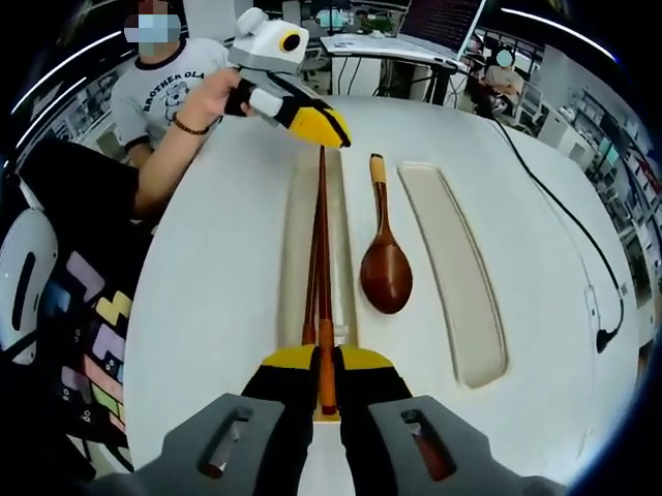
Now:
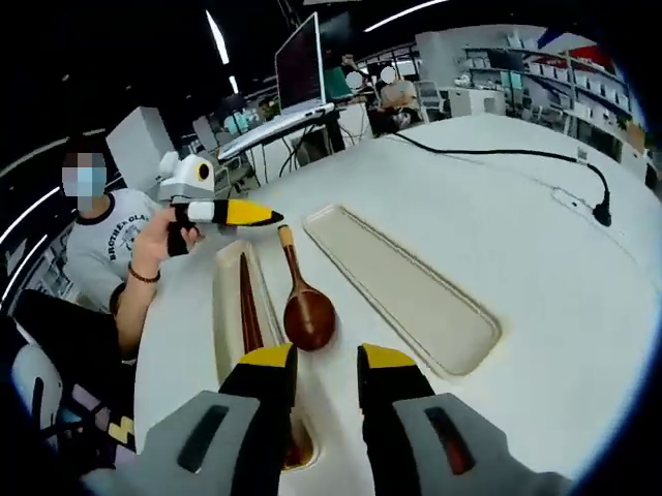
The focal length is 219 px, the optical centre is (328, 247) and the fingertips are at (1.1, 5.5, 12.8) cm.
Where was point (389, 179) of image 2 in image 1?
[485, 170]
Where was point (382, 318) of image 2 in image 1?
[442, 309]
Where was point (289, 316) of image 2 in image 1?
[369, 262]
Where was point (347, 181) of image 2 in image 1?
[448, 145]
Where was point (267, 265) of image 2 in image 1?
[351, 189]
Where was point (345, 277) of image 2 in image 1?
[427, 250]
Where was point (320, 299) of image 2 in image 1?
[403, 261]
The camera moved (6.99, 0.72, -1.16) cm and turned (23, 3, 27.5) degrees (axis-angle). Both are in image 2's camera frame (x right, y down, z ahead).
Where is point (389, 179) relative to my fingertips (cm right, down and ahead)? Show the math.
Same point in image 1: (485, 170)
Lens distortion: too large to triangulate
Estimated depth ≈ 30.7 cm
Right of the camera ≈ 9.1 cm
Down from the camera ≈ -10.3 cm
Offset = (right, down, depth) − fingertips = (9.1, -10.3, 30.7) − (1.1, 5.5, 12.8) = (8.0, -15.8, 17.9) cm
Between the fingers? no
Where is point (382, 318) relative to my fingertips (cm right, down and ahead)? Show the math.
Same point in image 1: (442, 309)
Lens distortion: too large to triangulate
Estimated depth ≈ 14.6 cm
Right of the camera ≈ 3.8 cm
Down from the camera ≈ 5.0 cm
Offset = (right, down, depth) − fingertips = (3.8, 5.0, 14.6) − (1.1, 5.5, 12.8) = (2.7, -0.5, 1.8) cm
Between the fingers? no
